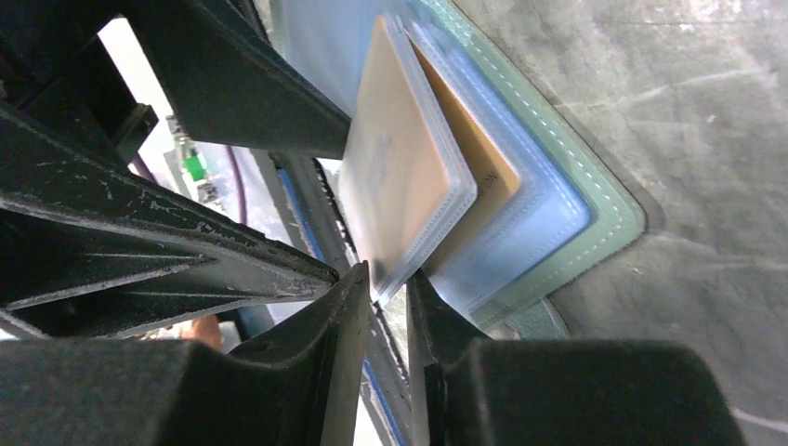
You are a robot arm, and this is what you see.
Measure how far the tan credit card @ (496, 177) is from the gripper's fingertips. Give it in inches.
2.7 inches
